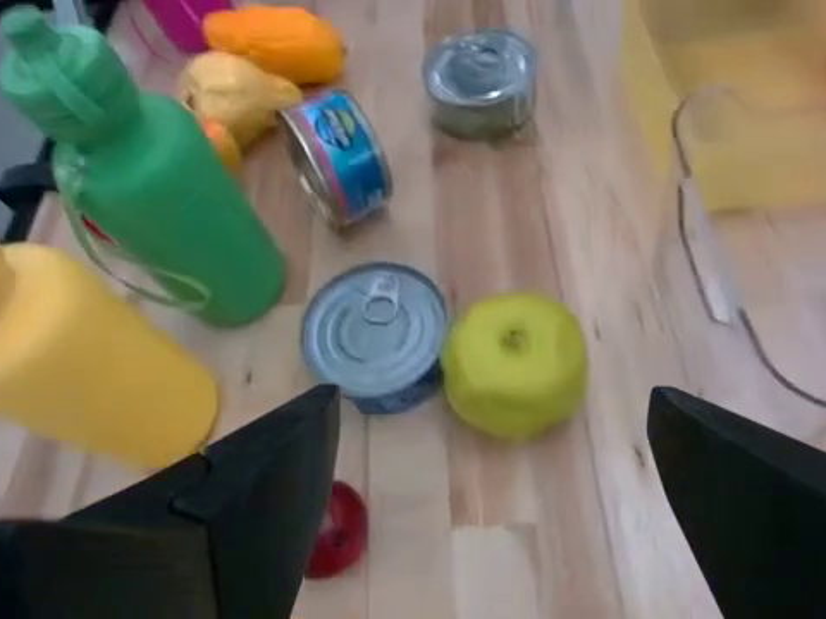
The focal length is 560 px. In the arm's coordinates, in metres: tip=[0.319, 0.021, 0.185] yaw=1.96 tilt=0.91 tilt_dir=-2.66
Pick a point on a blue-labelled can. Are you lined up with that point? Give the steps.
Blue-labelled can: at (376, 315)
Spot straight below the gripper: (513, 555)
Offset right in the image: about -0.071 m
Offset up in the image: about 0.127 m
Image right, in the arm's axes = (cos(yaw), sin(yaw)) = (cos(1.96), sin(1.96)) = (-0.379, 0.925)
Image up, in the arm's axes = (-sin(yaw), cos(yaw)) = (-0.925, -0.379)
Move = offset right * image right + offset up * image up = -0.071 * (-0.379, 0.925) + 0.127 * (-0.925, -0.379) = (-0.091, -0.114) m
Target = tip + move = (0.319, 0.021) + (-0.091, -0.114) = (0.228, -0.093) m
Distance to move = sqrt((-0.091)^2 + (-0.114)^2) = 0.146 m
Lined up (within 0.02 m)? 0.146 >= 0.02, so no
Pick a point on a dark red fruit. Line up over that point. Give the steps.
Dark red fruit: at (345, 530)
Spot straight below the gripper: (513, 555)
Offset right in the image: about -0.078 m
Offset up in the image: about 0.007 m
Image right, in the arm's axes = (cos(yaw), sin(yaw)) = (cos(1.96), sin(1.96)) = (-0.379, 0.925)
Image up, in the arm's axes = (-sin(yaw), cos(yaw)) = (-0.925, -0.379)
Move = offset right * image right + offset up * image up = -0.078 * (-0.379, 0.925) + 0.007 * (-0.925, -0.379) = (0.023, -0.075) m
Target = tip + move = (0.319, 0.021) + (0.023, -0.075) = (0.342, -0.054) m
Distance to move = sqrt(0.023^2 + (-0.075)^2) = 0.078 m
Lined up already (within 0.02 m)? 0.078 >= 0.02, so no
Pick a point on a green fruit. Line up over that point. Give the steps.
Green fruit: at (513, 353)
Spot straight below the gripper: (513, 555)
Offset right in the image: about 0.006 m
Offset up in the image: about 0.081 m
Image right, in the arm's axes = (cos(yaw), sin(yaw)) = (cos(1.96), sin(1.96)) = (-0.379, 0.925)
Image up, in the arm's axes = (-sin(yaw), cos(yaw)) = (-0.925, -0.379)
Move = offset right * image right + offset up * image up = 0.006 * (-0.379, 0.925) + 0.081 * (-0.925, -0.379) = (-0.077, -0.025) m
Target = tip + move = (0.319, 0.021) + (-0.077, -0.025) = (0.242, -0.004) m
Distance to move = sqrt((-0.077)^2 + (-0.025)^2) = 0.081 m
Lined up already (within 0.02 m)? 0.081 >= 0.02, so no
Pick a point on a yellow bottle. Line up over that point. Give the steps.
Yellow bottle: at (31, 346)
Spot straight below the gripper: (513, 555)
Offset right in the image: about -0.183 m
Offset up in the image: about 0.061 m
Image right, in the arm's axes = (cos(yaw), sin(yaw)) = (cos(1.96), sin(1.96)) = (-0.379, 0.925)
Image up, in the arm's axes = (-sin(yaw), cos(yaw)) = (-0.925, -0.379)
Move = offset right * image right + offset up * image up = -0.183 * (-0.379, 0.925) + 0.061 * (-0.925, -0.379) = (0.013, -0.192) m
Target = tip + move = (0.319, 0.021) + (0.013, -0.192) = (0.332, -0.171) m
Distance to move = sqrt(0.013^2 + (-0.192)^2) = 0.192 m
Lined up already (within 0.02 m)? 0.192 >= 0.02, so no
